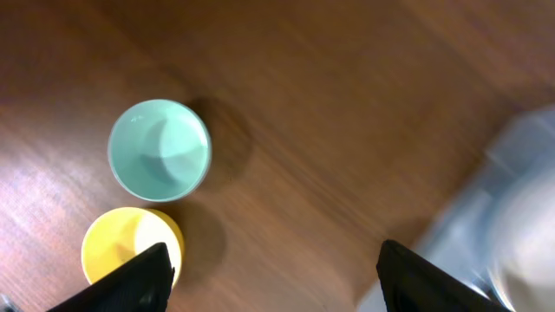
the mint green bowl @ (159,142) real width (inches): 4.7
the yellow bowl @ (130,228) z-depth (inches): 14.7
